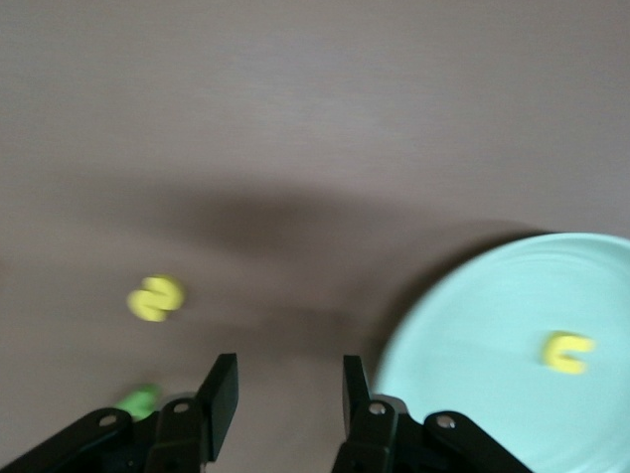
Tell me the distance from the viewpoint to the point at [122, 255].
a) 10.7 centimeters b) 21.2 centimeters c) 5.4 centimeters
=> b) 21.2 centimeters
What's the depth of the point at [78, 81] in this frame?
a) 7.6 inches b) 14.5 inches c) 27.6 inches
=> a) 7.6 inches
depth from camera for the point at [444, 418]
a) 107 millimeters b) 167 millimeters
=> a) 107 millimeters
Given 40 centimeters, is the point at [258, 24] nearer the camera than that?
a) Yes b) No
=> a) Yes
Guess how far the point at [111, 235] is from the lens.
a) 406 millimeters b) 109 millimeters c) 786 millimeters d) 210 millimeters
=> d) 210 millimeters
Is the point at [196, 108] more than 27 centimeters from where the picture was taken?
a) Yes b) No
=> b) No
